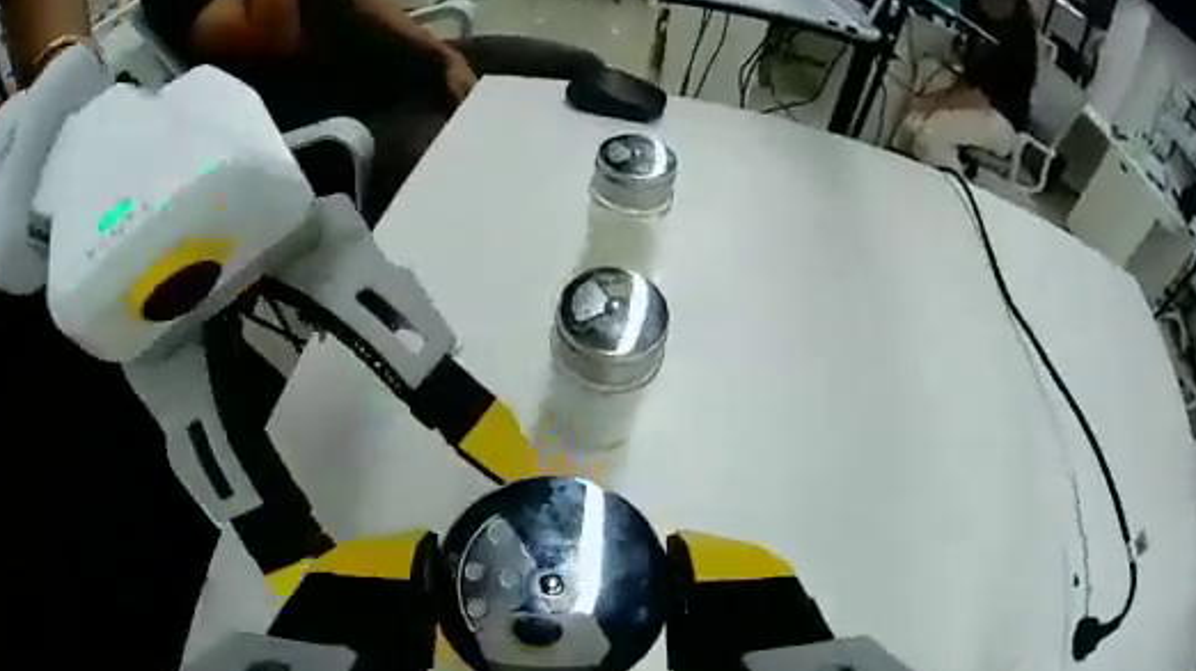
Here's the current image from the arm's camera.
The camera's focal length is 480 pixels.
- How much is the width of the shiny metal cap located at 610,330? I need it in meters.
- 0.042 m.
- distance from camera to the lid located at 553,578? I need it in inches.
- 3.9 in.
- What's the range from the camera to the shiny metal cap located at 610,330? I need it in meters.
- 0.176 m.
